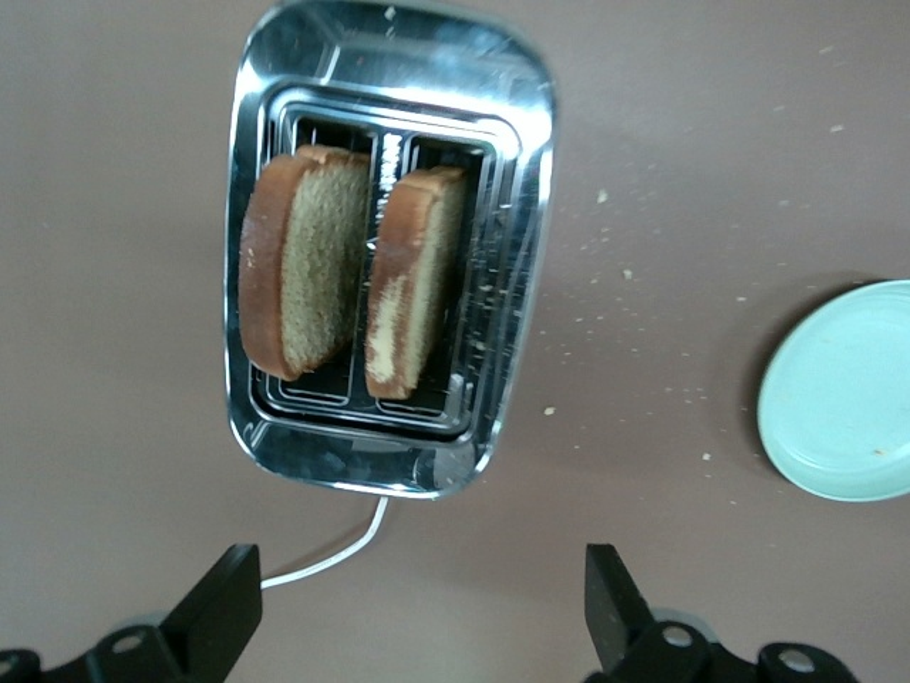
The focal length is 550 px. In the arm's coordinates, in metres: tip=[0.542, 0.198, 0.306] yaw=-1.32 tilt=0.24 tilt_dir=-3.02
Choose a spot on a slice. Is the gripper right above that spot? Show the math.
Slice: at (304, 221)
Spot straight below the gripper: (446, 386)
Gap right in the picture ~ -0.057 m
Gap up in the picture ~ 0.089 m
Picture right, in the arm's axes = (cos(yaw), sin(yaw)) = (cos(-1.32), sin(-1.32)) = (0.248, -0.969)
Picture up, in the arm's axes = (-sin(yaw), cos(yaw)) = (0.969, 0.248)
Move = gap right * picture right + gap up * picture up = -0.057 * (0.248, -0.969) + 0.089 * (0.969, 0.248) = (0.072, 0.077) m
New position = tip + move = (0.542, 0.198) + (0.072, 0.077) = (0.614, 0.275) m
Length of the move = sqrt(0.072**2 + 0.077**2) = 0.105 m
Lined up (within 0.02 m)? 0.105 >= 0.02, so no
